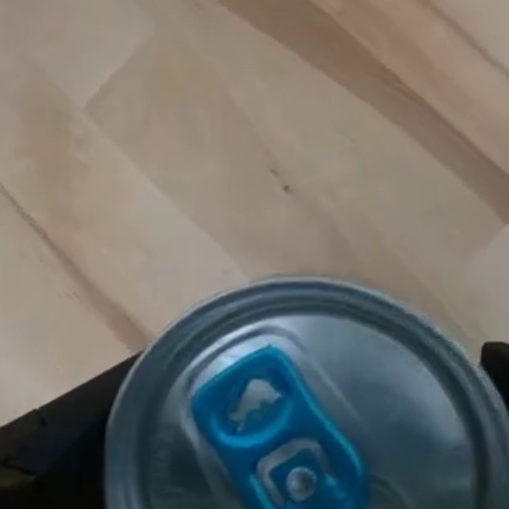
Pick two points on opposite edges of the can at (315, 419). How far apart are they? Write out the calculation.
Actual span ≈ 5.2 cm
Edge pixels: (109, 419), (508, 419)
Span in pixels = 508 − 109 = 399 px
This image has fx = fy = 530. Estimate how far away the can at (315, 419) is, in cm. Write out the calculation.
Distance = focal length × actual span ÷ span in pixels = 530 × 5.2 ÷ 399 = 6.9 cm
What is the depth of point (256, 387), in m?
0.07
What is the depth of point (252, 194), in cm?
20.4
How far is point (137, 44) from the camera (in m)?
0.21
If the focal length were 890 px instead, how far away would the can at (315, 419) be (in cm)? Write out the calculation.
Distance = focal length × actual span ÷ span in pixels = 890 × 5.2 ÷ 399 = 11.6 cm
